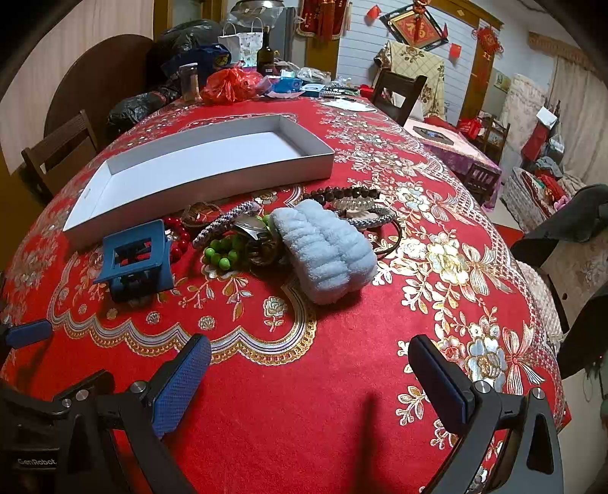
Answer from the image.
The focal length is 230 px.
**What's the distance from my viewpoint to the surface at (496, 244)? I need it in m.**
0.226 m

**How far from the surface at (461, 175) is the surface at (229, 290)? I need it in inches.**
78.6 in

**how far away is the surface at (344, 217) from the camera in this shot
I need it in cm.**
22.2 cm

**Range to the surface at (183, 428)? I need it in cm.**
10.2 cm

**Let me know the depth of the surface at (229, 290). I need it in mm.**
166 mm

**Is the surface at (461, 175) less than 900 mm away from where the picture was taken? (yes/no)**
No

